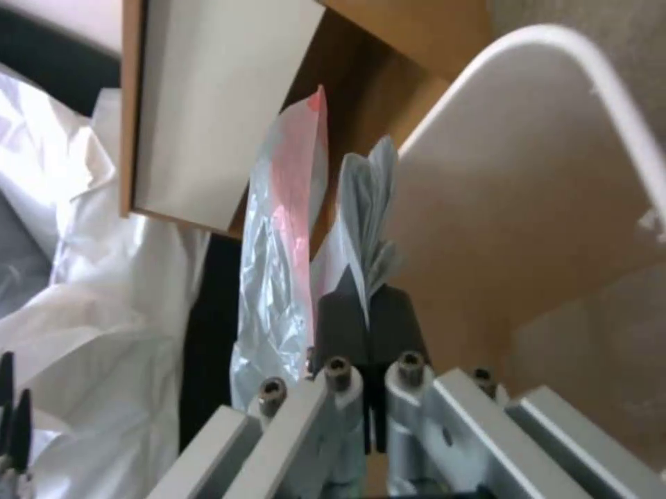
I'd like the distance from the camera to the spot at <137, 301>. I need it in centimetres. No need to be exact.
approx. 56 centimetres
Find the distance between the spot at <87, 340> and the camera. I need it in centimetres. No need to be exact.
approx. 41 centimetres
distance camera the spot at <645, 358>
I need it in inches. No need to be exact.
approx. 12 inches
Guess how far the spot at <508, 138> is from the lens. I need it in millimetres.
approx. 183 millimetres
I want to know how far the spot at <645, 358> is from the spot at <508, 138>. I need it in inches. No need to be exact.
approx. 10 inches
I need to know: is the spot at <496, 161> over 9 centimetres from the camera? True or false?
true
